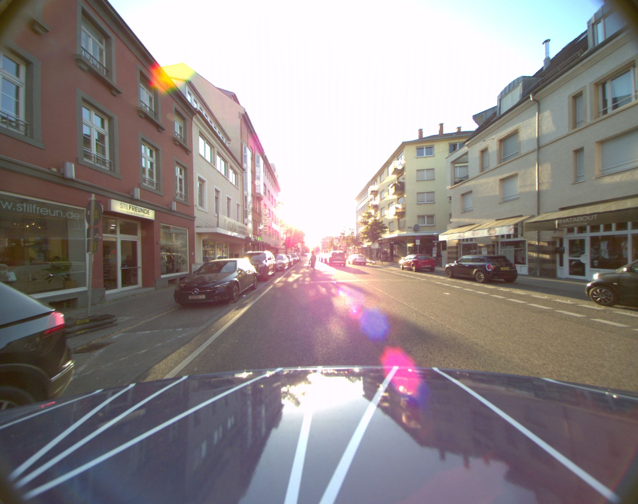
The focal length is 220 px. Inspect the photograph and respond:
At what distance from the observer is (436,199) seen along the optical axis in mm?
29439

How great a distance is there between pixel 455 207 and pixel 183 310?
71.9ft

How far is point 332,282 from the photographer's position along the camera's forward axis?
481 inches

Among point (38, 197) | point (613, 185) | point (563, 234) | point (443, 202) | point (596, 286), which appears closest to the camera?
point (38, 197)

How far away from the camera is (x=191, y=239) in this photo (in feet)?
42.1

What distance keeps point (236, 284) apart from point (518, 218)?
17.1 metres

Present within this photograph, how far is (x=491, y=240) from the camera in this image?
16.3 metres

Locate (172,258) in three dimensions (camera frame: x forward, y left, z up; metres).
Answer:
(12.57, 8.30, -0.22)

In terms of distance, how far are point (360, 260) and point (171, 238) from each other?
70.0 ft

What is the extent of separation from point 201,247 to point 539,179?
20114mm

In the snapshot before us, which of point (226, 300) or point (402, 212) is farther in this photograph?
point (402, 212)

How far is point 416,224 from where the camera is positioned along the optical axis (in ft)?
98.6

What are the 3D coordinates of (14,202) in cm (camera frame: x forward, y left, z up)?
(522, 714, 120)

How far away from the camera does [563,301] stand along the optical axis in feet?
25.0

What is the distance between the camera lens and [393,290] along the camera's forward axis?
935 centimetres

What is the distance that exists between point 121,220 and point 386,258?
3574cm

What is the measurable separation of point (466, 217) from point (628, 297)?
1428 cm

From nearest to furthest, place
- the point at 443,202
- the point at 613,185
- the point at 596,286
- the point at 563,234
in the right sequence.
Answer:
the point at 596,286 < the point at 613,185 < the point at 563,234 < the point at 443,202

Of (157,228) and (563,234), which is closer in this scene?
(157,228)

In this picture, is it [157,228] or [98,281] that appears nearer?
[98,281]

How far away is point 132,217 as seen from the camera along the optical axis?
838 cm

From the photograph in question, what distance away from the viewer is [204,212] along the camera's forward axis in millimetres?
14429

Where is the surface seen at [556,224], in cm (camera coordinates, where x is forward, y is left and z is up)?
(1075, -1134, 146)
